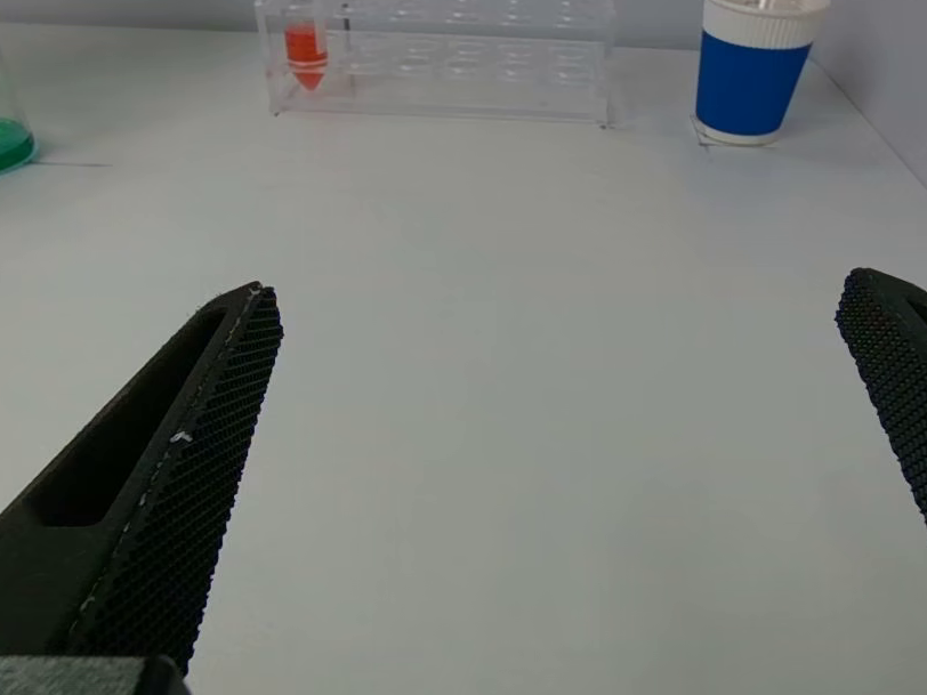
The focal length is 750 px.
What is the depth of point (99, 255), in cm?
37.6
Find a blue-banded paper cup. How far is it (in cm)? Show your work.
Position in the image: (757, 39)
Edge pixels: (755, 144), (766, 8)
Size in pixels = sqrt((766 - 755)^2 + (144 - 8)^2) = 136 px
Physical size: about 9.0 cm
Depth = focal length * physical size / size in pixels = 750 * 9.0 / 136 = 49.6 cm
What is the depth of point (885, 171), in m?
0.481
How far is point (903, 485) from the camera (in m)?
0.274
